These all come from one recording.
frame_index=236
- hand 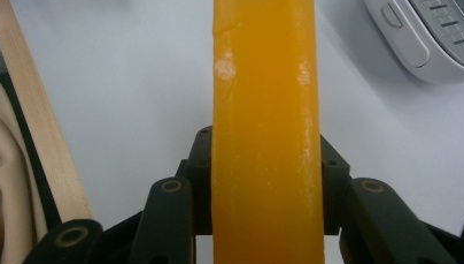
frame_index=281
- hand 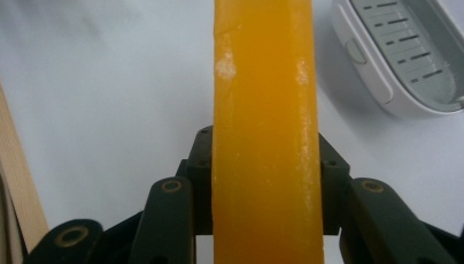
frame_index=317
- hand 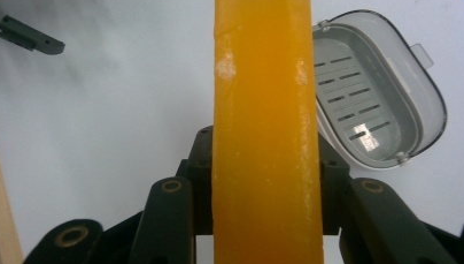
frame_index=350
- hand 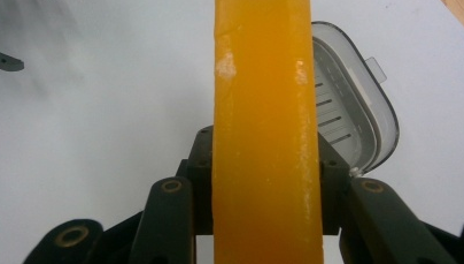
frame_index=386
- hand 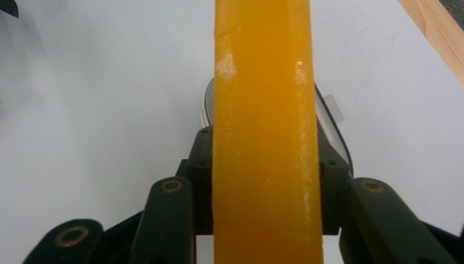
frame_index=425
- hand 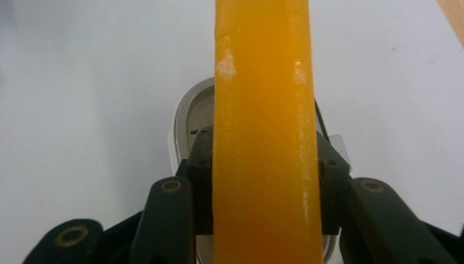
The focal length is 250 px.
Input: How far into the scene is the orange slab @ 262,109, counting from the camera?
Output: Approx. 7.1 cm
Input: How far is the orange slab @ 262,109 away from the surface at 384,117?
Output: Approx. 16.4 cm
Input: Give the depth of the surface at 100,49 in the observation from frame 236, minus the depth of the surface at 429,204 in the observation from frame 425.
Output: 3.7 cm
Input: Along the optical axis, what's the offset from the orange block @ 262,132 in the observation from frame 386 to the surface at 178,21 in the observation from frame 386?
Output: Approx. 18.8 cm
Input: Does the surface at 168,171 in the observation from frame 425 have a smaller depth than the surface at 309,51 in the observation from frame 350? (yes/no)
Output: No
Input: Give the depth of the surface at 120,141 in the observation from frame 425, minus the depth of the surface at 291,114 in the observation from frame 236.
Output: 12.3 cm
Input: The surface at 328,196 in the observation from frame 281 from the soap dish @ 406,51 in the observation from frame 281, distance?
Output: Approx. 16.9 cm
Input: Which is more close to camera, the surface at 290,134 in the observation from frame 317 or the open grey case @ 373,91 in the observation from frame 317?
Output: The surface at 290,134 in the observation from frame 317
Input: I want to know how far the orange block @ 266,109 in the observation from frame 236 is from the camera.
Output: Approx. 7.0 cm
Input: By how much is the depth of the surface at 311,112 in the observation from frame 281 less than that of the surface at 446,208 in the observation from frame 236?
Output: 11.9 cm
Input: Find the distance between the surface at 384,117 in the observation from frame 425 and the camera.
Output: Approx. 19.2 cm
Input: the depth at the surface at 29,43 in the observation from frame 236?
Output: Approx. 21.6 cm
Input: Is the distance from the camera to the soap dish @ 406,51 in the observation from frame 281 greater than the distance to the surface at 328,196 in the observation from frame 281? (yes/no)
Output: Yes
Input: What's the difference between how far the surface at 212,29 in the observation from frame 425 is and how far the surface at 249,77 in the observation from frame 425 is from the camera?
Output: Approx. 13.8 cm
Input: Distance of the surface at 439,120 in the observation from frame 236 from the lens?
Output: Approx. 20.6 cm
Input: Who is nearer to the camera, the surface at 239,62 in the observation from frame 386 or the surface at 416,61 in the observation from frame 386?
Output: The surface at 239,62 in the observation from frame 386
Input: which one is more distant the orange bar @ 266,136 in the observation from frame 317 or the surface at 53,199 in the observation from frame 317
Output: The surface at 53,199 in the observation from frame 317
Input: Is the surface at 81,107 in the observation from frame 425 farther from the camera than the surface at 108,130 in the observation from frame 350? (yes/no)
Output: No
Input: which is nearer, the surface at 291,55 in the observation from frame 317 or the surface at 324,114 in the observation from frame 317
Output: The surface at 291,55 in the observation from frame 317
